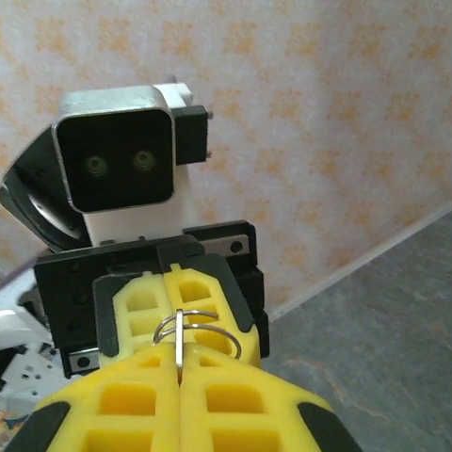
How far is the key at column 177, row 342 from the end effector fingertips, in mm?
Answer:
Estimated at 10 mm.
